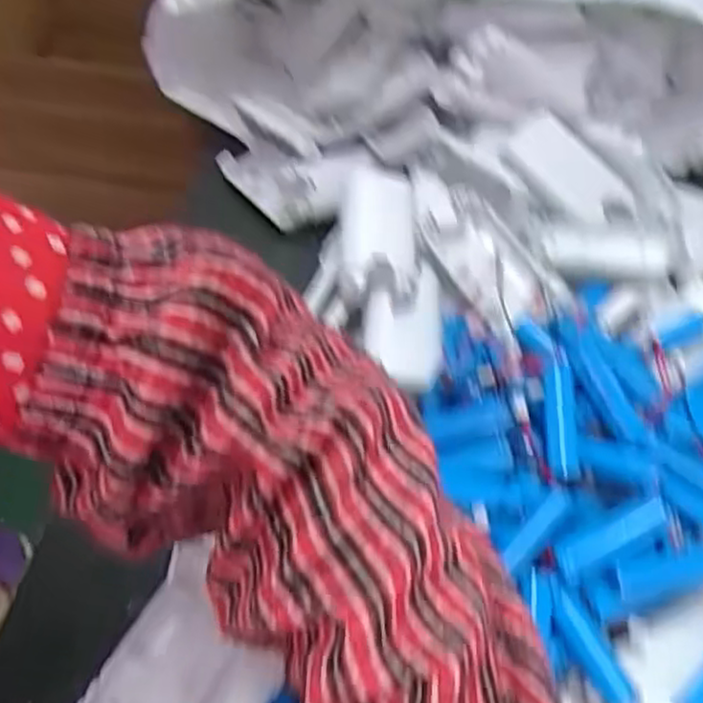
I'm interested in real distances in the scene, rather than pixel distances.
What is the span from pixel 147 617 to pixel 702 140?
1.566 ft

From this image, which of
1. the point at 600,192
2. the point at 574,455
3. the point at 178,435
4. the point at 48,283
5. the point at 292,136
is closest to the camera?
the point at 48,283

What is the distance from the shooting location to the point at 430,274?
16.44 inches

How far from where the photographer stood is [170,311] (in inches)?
7.89

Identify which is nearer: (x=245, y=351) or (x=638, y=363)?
(x=245, y=351)

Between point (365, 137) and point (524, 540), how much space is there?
12.73 inches

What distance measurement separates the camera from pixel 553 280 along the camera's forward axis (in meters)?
0.42

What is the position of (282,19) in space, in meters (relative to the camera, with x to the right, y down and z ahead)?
(-0.063, -0.301, 0.674)

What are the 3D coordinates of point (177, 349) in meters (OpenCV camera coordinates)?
(-0.048, 0.000, 0.199)

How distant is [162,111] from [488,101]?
34.4cm

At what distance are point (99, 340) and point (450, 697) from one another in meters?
0.14

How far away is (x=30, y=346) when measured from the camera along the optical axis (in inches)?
7.68

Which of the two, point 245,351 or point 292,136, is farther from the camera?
point 292,136

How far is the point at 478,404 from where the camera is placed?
1.072ft

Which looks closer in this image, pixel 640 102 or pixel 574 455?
pixel 574 455

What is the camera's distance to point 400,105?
50.9cm

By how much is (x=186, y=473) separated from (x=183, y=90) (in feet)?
1.48

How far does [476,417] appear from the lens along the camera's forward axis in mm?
326

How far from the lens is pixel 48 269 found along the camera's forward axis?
201mm

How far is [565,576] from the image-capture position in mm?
293

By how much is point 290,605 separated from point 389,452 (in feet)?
0.18

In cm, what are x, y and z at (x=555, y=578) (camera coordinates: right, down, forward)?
(8.6, 9.6, 29.4)

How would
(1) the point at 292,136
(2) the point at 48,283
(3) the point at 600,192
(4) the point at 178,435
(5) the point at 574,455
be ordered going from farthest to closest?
1. (1) the point at 292,136
2. (3) the point at 600,192
3. (5) the point at 574,455
4. (4) the point at 178,435
5. (2) the point at 48,283
